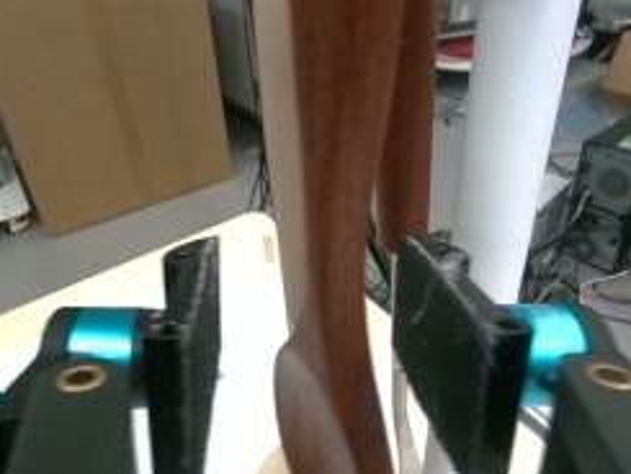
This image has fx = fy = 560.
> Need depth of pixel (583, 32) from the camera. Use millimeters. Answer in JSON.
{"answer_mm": 2843}
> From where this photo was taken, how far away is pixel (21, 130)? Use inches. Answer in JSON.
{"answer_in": 67.2}
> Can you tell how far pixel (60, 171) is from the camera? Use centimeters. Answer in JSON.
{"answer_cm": 183.1}
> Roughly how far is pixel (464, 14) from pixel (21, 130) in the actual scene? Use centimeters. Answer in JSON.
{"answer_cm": 219.0}
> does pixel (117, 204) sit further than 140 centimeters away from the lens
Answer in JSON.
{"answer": true}
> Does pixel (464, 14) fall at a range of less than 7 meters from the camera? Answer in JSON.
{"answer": true}
